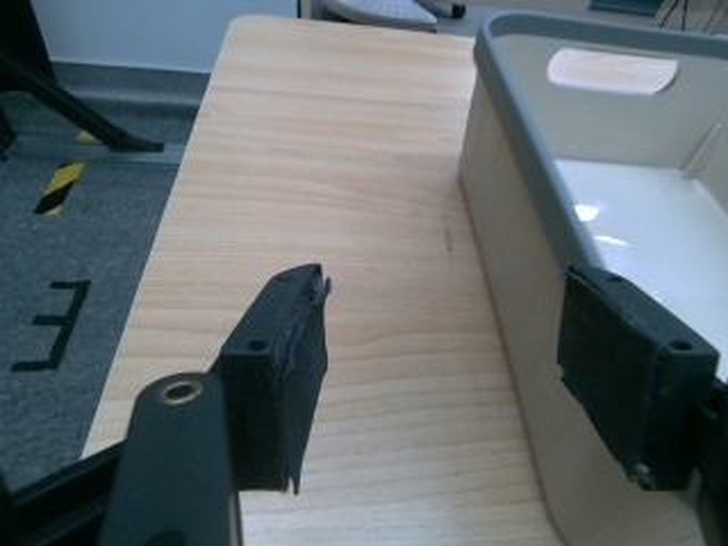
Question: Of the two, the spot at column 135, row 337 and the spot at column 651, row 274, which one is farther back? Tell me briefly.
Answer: the spot at column 651, row 274

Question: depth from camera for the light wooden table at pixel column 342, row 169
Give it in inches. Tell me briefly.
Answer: Approximately 11.9 in.

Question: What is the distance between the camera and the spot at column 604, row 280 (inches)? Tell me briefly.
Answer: Maybe 3.6 in.

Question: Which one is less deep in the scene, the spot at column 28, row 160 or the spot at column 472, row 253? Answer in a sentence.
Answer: It's the spot at column 472, row 253.

